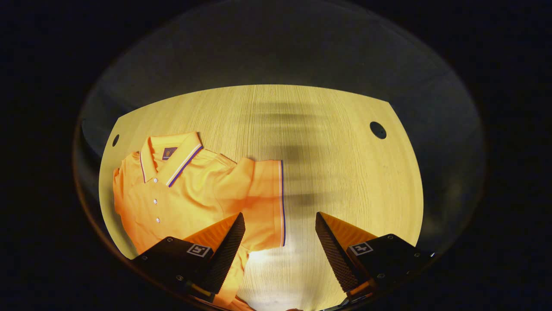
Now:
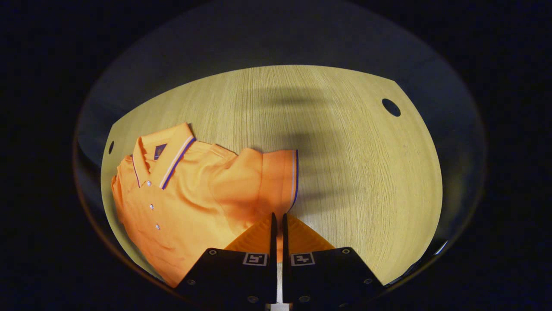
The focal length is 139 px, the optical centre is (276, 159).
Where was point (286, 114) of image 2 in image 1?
[281, 132]
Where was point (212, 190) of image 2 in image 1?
[214, 192]
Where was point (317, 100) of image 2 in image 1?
[309, 118]
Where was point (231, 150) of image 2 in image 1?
[233, 160]
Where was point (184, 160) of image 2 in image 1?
[192, 164]
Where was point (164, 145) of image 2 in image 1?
[174, 148]
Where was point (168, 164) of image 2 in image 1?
[177, 166]
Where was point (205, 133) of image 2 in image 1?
[212, 143]
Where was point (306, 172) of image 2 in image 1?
[292, 182]
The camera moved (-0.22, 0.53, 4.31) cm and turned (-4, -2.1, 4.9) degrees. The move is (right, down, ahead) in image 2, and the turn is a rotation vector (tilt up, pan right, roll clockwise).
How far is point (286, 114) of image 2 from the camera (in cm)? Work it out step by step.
Same point in image 1: (281, 132)
Lens distortion: too large to triangulate
Estimated depth ≈ 20.4 cm
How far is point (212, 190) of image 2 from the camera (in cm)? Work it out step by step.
Same point in image 1: (214, 192)
Lens distortion: too large to triangulate
Estimated depth ≈ 16.6 cm
